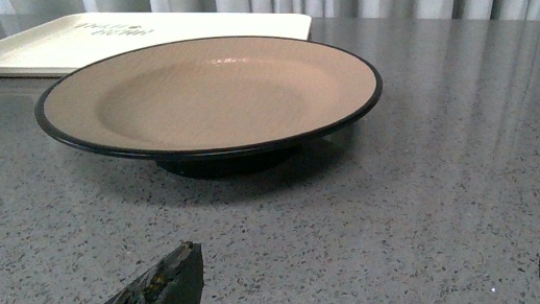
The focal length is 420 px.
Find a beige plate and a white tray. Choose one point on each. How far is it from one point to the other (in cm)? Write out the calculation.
Beige plate: at (202, 98), depth ~ 33.4 cm
White tray: at (74, 41), depth ~ 58.5 cm
Gap across the image ~ 28.6 cm
Depth gap = 58.5 - 33.4 = 25.1 cm
Distance = sqrt(gap across the image**2 + depth gap**2) = sqrt(28.6**2 + 25.1**2) = 38.1 cm
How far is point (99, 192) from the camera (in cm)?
25.5
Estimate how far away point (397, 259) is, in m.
0.204
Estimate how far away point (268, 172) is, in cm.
27.4
